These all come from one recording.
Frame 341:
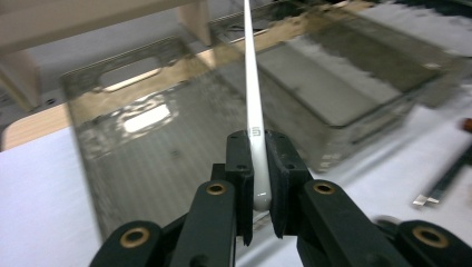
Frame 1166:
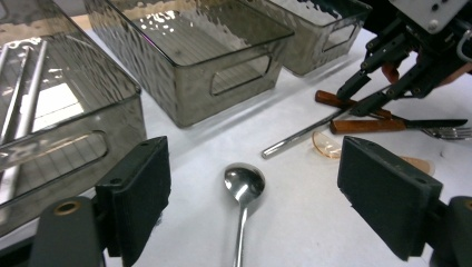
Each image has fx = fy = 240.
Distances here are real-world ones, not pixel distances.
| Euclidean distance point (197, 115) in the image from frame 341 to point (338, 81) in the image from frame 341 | 21.7 centimeters |
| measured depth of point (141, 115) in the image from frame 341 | 33.7 centimeters |
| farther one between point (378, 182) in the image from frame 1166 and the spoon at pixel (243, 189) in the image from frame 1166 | the spoon at pixel (243, 189) in the image from frame 1166 |
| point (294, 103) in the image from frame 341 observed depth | 23.9 centimeters |
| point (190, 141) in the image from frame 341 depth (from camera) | 29.8 centimeters |
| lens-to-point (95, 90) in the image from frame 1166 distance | 26.7 centimeters |
